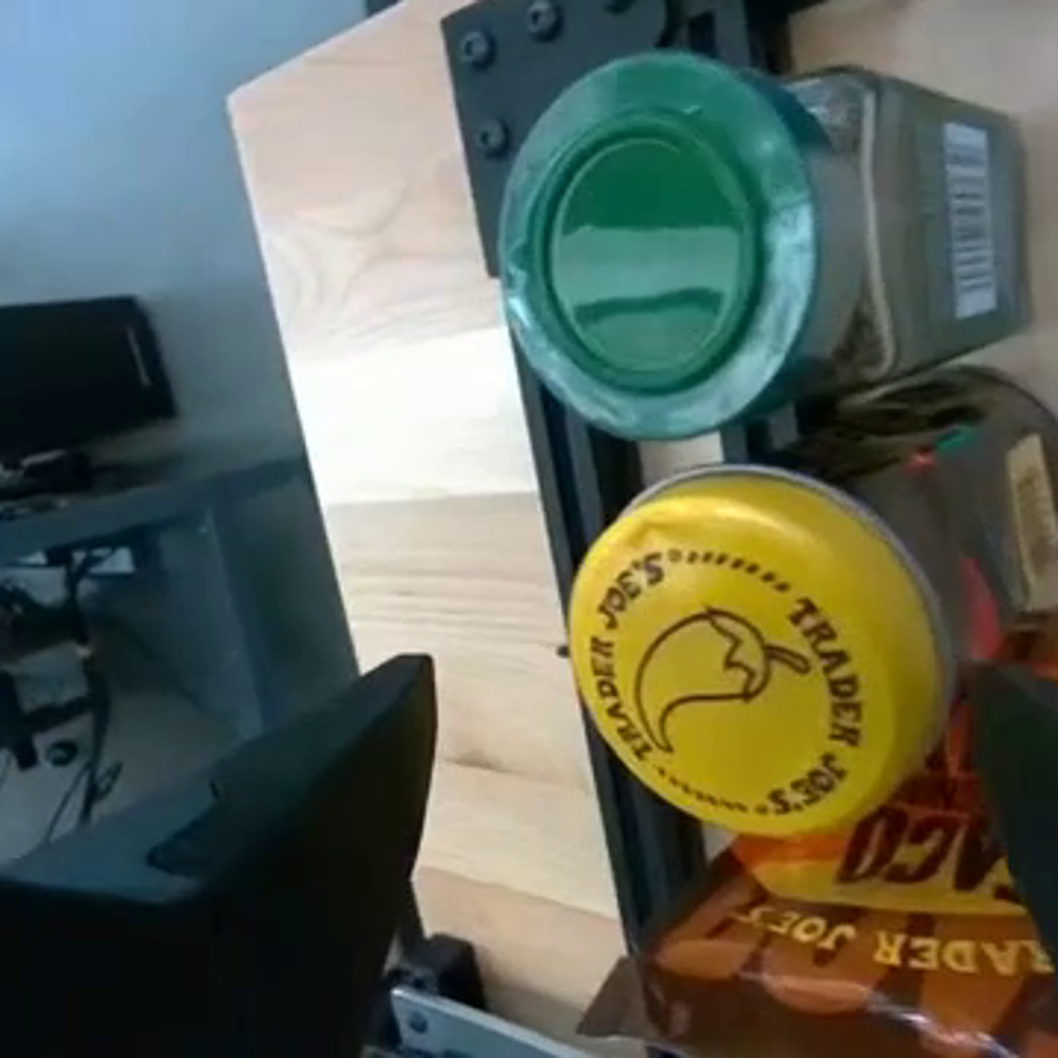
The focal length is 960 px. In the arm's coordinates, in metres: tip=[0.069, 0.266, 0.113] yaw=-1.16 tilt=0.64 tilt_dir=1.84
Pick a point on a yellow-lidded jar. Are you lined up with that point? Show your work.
Yellow-lidded jar: pixel (756, 653)
Spot straight below the gripper: (717, 681)
Error right in the picture ≈ 0.005 m
Error up in the picture ≈ 0.004 m
Picture right, in the arm's axes = (cos(yaw), sin(yaw)) = (cos(-1.16), sin(-1.16)) = (0.399, -0.917)
Picture up, in the arm's axes = (-sin(yaw), cos(yaw)) = (0.917, 0.399)
Move = error right · picture right + error up · picture up = 0.005 · (0.399, -0.917) + 0.004 · (0.917, 0.399) = (0.006, -0.003) m
New position = tip + move = (0.069, 0.266) + (0.006, -0.003) = (0.075, 0.263) m
Length of the move = √(0.006² + (-0.003)²) = 0.007 m
Lined up (within 0.02 m)? 0.007 < 0.02, so yes
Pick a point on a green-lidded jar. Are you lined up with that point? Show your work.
Green-lidded jar: pixel (656, 251)
Spot straight below the gripper: (717, 681)
Error right in the picture ≈ -0.010 m
Error up in the picture ≈ 0.050 m
Picture right, in the arm's axes = (cos(yaw), sin(yaw)) = (cos(-1.16), sin(-1.16)) = (0.399, -0.917)
Picture up, in the arm's axes = (-sin(yaw), cos(yaw)) = (0.917, 0.399)
Move = error right · picture right + error up · picture up = -0.010 · (0.399, -0.917) + 0.050 · (0.917, 0.399) = (0.042, 0.029) m
New position = tip + move = (0.069, 0.266) + (0.042, 0.029) = (0.111, 0.295) m
Length of the move = √(0.042² + 0.029²) = 0.051 m
Lined up (within 0.02 m)? 0.051 ≥ 0.02, so no
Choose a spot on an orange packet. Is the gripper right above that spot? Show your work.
Orange packet: pixel (983, 880)
Spot straight below the gripper: (717, 681)
Error right in the picture ≈ 0.026 m
Error up in the picture ≈ -0.035 m
Picture right, in the arm's axes = (cos(yaw), sin(yaw)) = (cos(-1.16), sin(-1.16)) = (0.399, -0.917)
Picture up, in the arm's axes = (-sin(yaw), cos(yaw)) = (0.917, 0.399)
Move = error right · picture right + error up · picture up = 0.026 · (0.399, -0.917) + (-0.035) · (0.917, 0.399) = (-0.022, -0.038) m
New position = tip + move = (0.069, 0.266) + (-0.022, -0.038) = (0.047, 0.228) m
Length of the move = √((-0.022)² + (-0.038)²) = 0.044 m
Lined up (within 0.02 m)? 0.044 ≥ 0.02, so no
